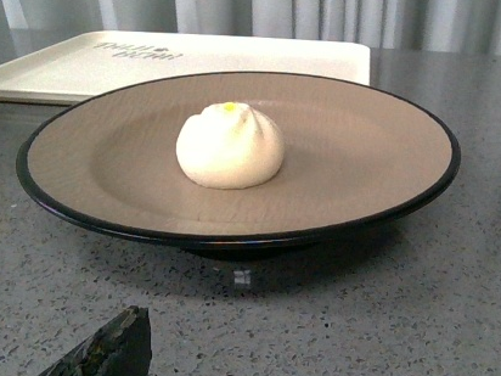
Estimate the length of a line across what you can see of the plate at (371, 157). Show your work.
Real span ≈ 20.4 cm
Edges: (17, 160), (459, 160)
Span in pixels = 459 - 17 = 442 px
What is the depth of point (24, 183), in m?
0.197
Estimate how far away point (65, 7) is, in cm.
74.7
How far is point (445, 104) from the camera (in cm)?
47.9
